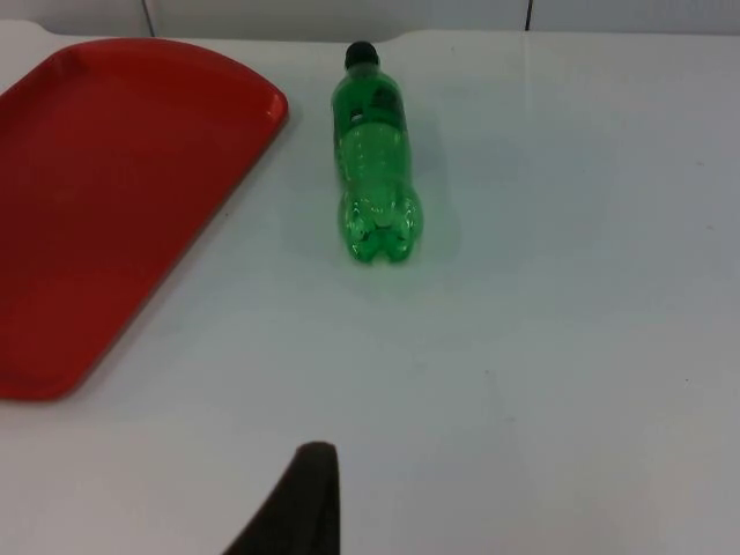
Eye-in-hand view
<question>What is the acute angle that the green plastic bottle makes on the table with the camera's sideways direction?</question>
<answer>Approx. 86°</answer>
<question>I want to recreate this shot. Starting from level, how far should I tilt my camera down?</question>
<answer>Approx. 48°</answer>
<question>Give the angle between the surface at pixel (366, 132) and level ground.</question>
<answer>Approx. 12°</answer>
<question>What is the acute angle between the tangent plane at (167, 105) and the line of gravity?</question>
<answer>Approx. 89°</answer>
